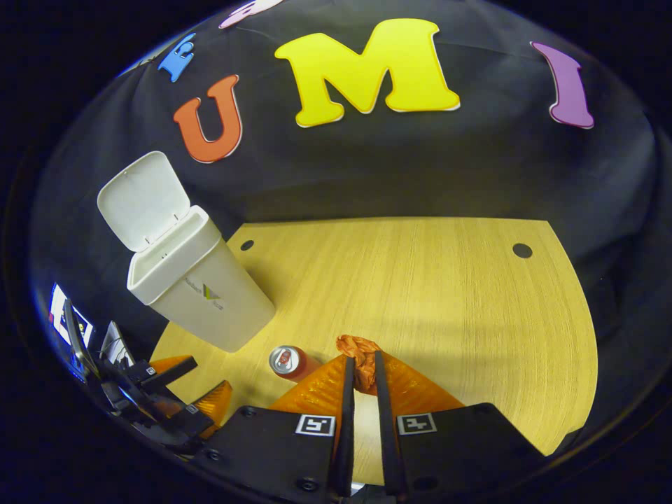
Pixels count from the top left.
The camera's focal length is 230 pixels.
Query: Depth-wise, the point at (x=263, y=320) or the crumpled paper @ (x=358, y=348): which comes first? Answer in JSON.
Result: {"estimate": "crumpled paper @ (x=358, y=348)"}
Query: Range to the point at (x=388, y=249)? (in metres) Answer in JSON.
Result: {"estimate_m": 0.569}
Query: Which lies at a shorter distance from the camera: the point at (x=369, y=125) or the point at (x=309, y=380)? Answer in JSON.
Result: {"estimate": "point at (x=309, y=380)"}
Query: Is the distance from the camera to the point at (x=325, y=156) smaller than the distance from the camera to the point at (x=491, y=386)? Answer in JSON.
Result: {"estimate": false}
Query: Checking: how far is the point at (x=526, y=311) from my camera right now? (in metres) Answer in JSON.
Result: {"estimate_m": 0.313}
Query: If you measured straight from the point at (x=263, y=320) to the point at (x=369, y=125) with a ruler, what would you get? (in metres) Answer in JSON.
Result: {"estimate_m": 0.547}
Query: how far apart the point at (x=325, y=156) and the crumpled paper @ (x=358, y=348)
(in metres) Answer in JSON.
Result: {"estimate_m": 0.515}
